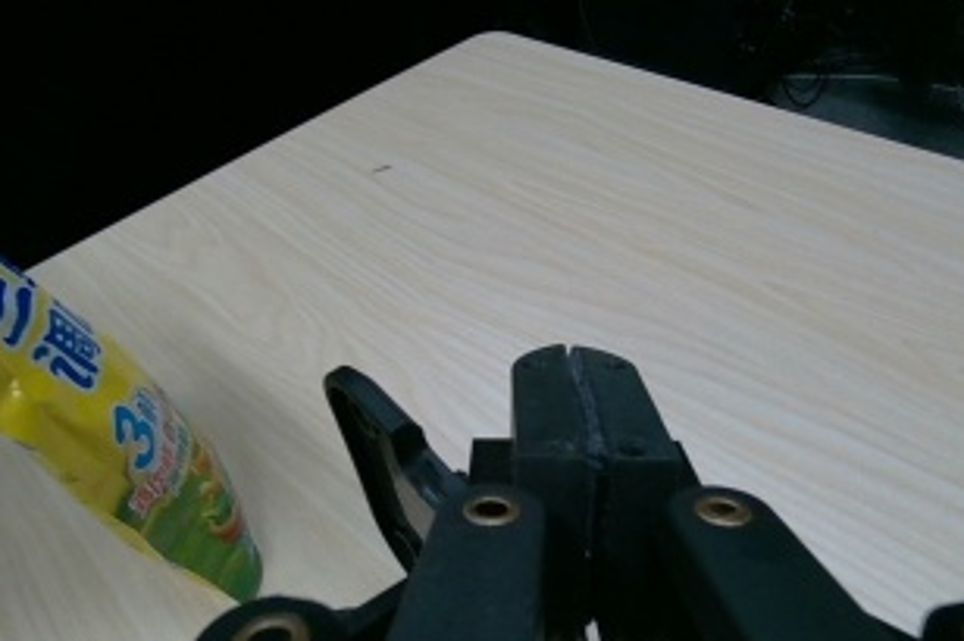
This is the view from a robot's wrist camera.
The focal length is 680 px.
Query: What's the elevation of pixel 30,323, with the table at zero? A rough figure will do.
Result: About 135 mm
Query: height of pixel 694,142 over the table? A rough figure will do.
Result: About 0 mm
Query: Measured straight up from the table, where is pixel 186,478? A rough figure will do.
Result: About 61 mm
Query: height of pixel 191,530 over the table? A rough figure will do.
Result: About 45 mm
